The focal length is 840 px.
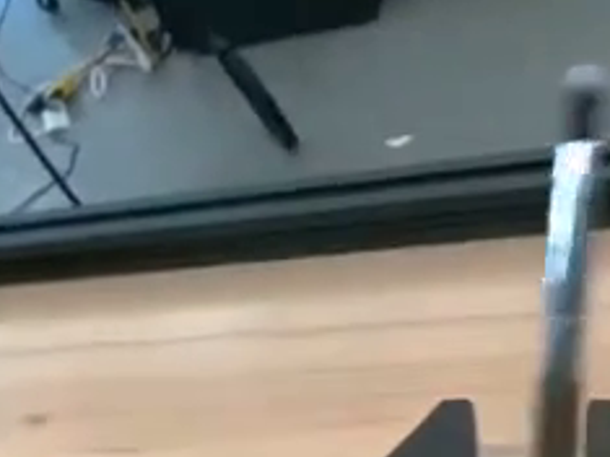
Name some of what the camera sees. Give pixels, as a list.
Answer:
- thin brush (556, 315)

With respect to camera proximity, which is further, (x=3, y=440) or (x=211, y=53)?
(x=211, y=53)

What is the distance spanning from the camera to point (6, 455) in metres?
0.28

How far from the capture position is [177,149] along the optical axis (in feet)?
6.97

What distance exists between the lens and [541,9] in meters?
2.05

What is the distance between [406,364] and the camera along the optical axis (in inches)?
9.64

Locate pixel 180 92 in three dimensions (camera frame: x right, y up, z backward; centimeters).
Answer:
(-31.1, 35.2, -233.5)

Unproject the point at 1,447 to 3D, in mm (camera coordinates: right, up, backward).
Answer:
(-94, -70, -280)

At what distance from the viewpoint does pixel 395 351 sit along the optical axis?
25.0cm

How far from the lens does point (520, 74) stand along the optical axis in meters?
1.87

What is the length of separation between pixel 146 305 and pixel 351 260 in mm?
76

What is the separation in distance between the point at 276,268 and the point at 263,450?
0.253ft

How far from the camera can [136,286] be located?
0.32 metres

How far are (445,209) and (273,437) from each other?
9.1 centimetres

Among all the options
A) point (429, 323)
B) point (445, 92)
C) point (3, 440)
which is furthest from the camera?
point (445, 92)

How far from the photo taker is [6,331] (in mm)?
327

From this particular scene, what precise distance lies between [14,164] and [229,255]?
2155 millimetres

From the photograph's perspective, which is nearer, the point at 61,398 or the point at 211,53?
the point at 61,398
